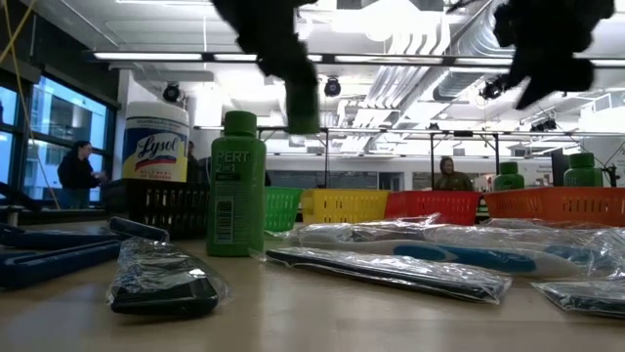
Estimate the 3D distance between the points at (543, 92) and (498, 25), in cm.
10.7
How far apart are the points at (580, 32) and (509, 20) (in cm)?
8.1
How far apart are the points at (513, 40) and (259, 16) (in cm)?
36.0
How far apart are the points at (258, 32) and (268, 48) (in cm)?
1.9
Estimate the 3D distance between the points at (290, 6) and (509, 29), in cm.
31.3
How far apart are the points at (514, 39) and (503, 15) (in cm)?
4.3
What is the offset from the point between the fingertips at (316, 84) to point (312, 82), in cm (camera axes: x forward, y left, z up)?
-1.3, 0.4, -0.2
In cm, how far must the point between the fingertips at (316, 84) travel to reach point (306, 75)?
2.0
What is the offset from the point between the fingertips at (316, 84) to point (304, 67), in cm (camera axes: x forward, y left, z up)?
-1.8, 1.3, 1.2
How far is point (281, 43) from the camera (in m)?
0.323
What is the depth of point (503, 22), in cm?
41.9
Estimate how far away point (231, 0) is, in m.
0.254
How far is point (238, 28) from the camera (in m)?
0.331
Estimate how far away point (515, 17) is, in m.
0.411
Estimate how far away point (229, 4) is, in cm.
25.5
